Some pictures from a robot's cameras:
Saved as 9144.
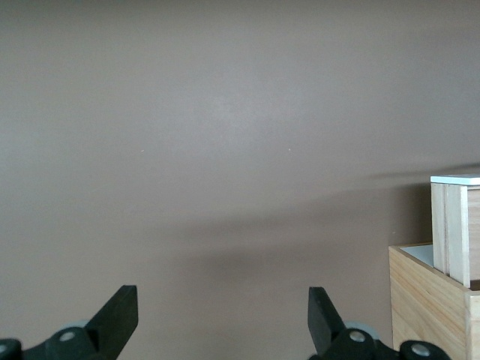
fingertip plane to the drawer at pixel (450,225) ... 9.5 inches
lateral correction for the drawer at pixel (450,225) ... 12.0 inches right
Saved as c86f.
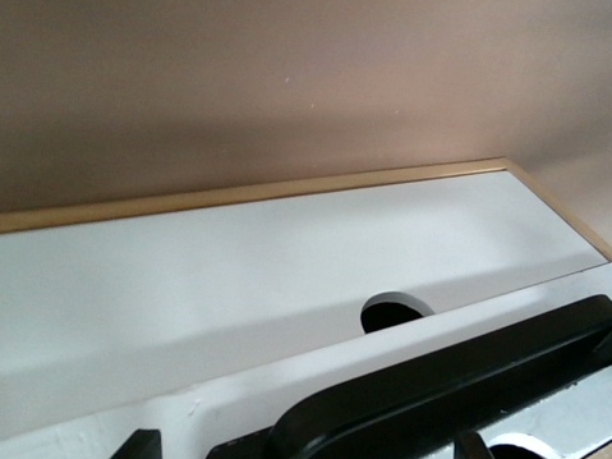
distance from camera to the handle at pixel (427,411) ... 7.1 inches
